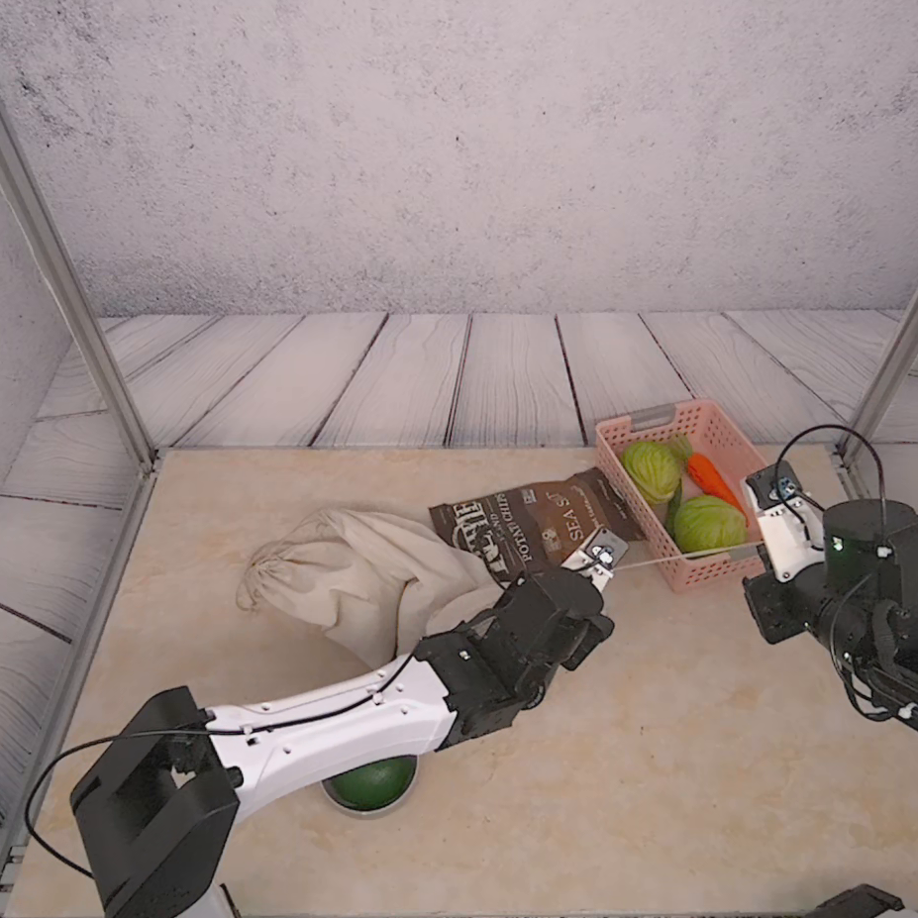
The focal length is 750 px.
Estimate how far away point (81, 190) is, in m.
0.937
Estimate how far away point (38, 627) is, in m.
0.970
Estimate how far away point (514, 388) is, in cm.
117.9
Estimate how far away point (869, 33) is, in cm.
81.5
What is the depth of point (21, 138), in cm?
89.0
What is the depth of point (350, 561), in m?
0.962
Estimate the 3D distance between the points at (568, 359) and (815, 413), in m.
0.428
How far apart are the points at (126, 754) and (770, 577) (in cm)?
49.3
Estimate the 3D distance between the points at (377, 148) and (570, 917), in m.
0.912
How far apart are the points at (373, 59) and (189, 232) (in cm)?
32.9
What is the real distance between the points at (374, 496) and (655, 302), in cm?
51.1
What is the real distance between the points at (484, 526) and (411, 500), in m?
0.146
